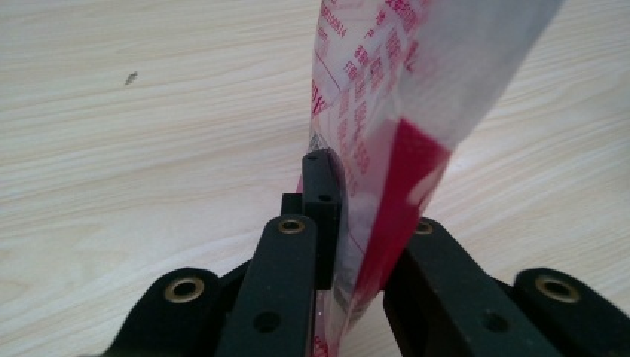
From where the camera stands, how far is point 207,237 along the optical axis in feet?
0.534

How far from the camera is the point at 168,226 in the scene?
6.49 inches

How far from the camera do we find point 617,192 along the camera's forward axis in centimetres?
20.0

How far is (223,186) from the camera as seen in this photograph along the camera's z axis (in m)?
0.182

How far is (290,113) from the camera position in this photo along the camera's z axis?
222mm

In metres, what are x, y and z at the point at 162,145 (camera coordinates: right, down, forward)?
(-0.093, -0.021, 0.198)

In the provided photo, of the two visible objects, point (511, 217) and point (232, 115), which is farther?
point (232, 115)

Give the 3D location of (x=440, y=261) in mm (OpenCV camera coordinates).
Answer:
(25, 17, 65)

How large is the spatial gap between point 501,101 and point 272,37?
19.4 centimetres

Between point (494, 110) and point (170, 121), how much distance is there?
23.1cm

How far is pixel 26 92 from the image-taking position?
21.7 cm

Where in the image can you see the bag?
[387,112]

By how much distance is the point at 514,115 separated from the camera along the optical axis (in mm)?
239

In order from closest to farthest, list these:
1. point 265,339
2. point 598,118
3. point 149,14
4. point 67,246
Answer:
point 265,339 → point 67,246 → point 598,118 → point 149,14

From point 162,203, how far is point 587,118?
30.4 cm

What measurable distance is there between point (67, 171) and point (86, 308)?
84 millimetres

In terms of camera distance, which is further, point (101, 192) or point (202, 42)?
point (202, 42)

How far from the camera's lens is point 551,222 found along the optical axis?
0.601 feet
